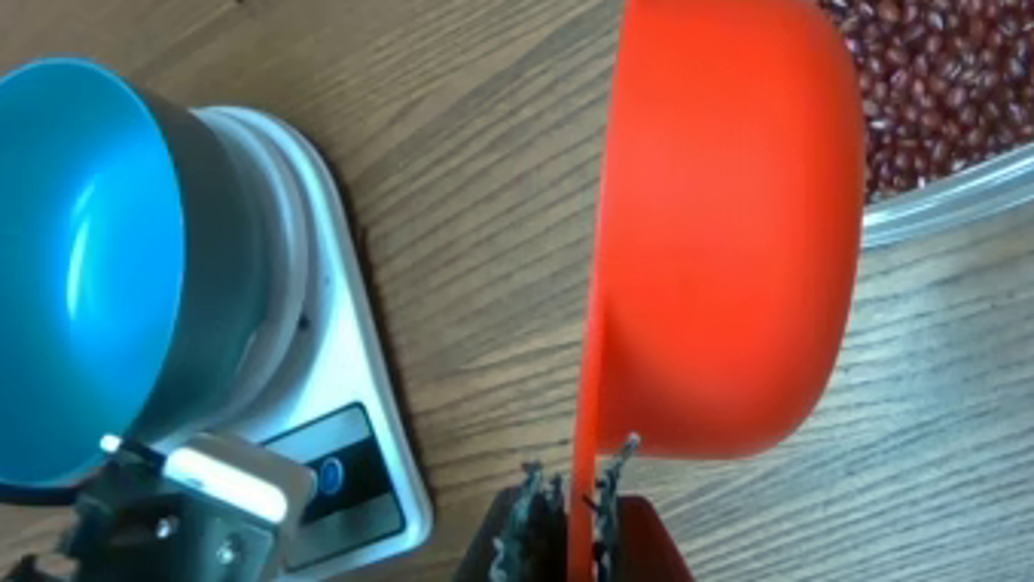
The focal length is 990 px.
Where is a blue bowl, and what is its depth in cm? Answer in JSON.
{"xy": [89, 272], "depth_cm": 45.6}
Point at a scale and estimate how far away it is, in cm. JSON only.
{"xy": [312, 403], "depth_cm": 41.5}
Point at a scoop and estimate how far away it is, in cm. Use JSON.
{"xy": [733, 166], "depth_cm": 9.4}
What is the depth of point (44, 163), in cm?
44.2
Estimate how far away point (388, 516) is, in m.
0.400
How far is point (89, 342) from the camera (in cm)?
44.9
